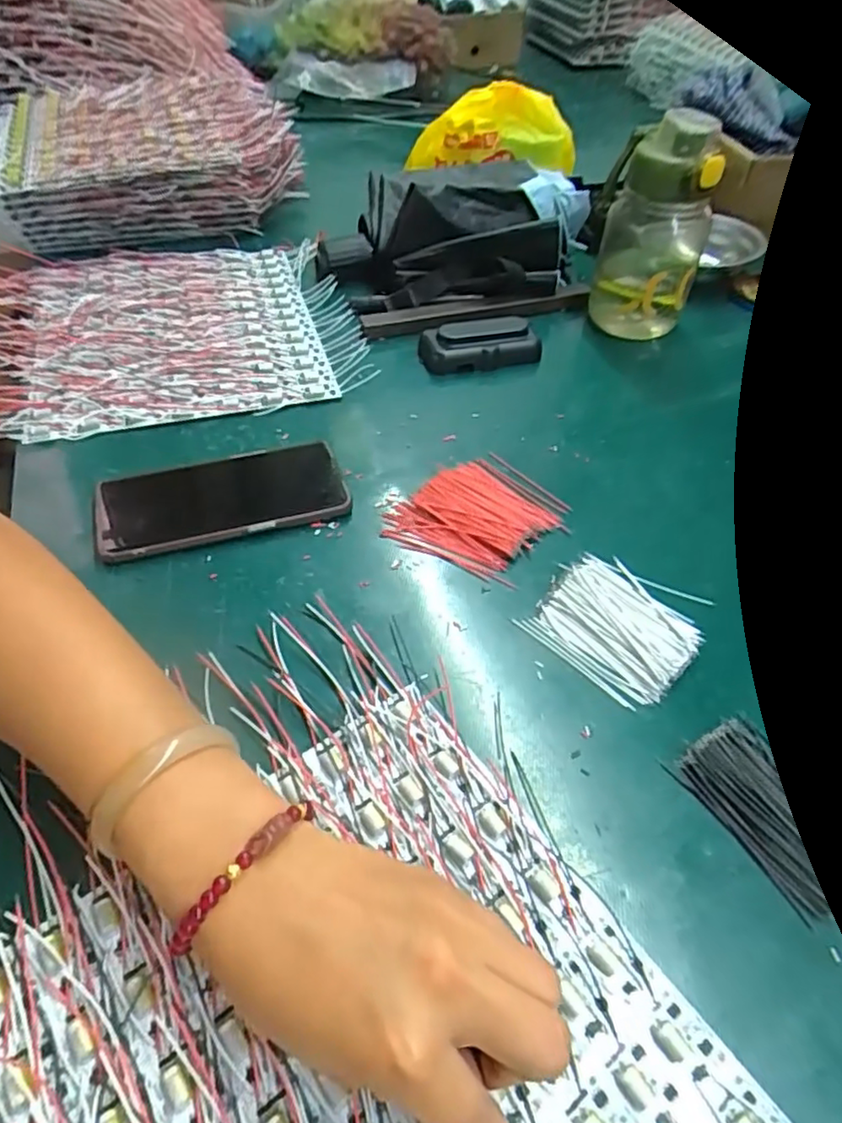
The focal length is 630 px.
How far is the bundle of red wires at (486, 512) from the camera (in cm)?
43.6
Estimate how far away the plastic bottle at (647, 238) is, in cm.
55.1
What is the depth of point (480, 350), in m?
0.545
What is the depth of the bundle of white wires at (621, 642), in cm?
37.9
